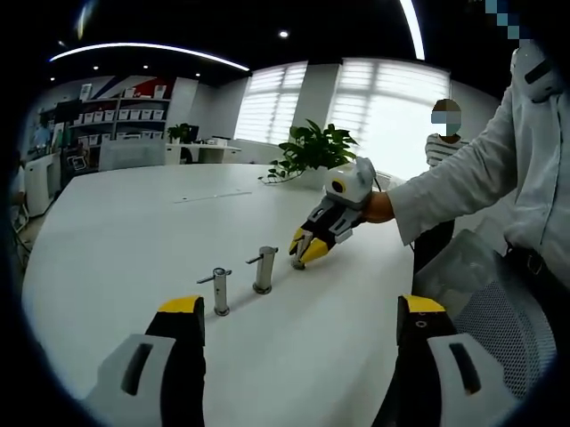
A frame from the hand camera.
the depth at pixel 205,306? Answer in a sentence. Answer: The distance between the lens and pixel 205,306 is 0.188 metres.
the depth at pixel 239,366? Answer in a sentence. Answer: The distance between the lens and pixel 239,366 is 0.131 metres.
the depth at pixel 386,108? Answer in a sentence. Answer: The distance between the lens and pixel 386,108 is 2.064 metres.
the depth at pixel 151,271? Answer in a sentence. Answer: The distance between the lens and pixel 151,271 is 0.202 metres.
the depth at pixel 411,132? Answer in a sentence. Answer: The distance between the lens and pixel 411,132 is 1.946 metres.
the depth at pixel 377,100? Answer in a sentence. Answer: The distance between the lens and pixel 377,100 is 2.105 metres.
